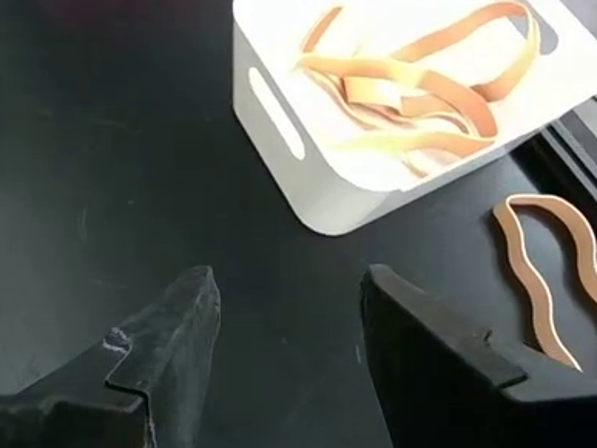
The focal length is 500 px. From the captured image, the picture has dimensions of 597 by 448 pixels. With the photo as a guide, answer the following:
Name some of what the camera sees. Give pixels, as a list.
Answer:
- tan band [568, 288]

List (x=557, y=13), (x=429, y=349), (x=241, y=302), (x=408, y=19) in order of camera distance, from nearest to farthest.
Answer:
(x=429, y=349), (x=241, y=302), (x=557, y=13), (x=408, y=19)

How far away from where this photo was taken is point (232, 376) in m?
0.26

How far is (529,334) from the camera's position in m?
0.32

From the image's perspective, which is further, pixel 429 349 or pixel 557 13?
pixel 557 13

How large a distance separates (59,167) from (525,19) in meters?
0.31

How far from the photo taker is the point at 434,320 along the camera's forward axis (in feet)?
0.26

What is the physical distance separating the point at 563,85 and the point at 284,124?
183 mm

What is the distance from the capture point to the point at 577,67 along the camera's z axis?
0.32 metres

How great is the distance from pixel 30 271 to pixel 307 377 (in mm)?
161

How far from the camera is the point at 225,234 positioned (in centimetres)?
29.4

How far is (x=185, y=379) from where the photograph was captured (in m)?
0.07

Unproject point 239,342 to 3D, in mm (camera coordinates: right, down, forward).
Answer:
(-32, 64, 272)

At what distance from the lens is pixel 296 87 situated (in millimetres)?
334

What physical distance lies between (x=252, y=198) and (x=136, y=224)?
0.234ft

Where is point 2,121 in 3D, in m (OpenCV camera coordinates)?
(-0.181, -0.063, 0.287)

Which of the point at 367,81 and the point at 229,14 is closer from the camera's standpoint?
the point at 367,81

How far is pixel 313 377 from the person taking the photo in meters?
0.28
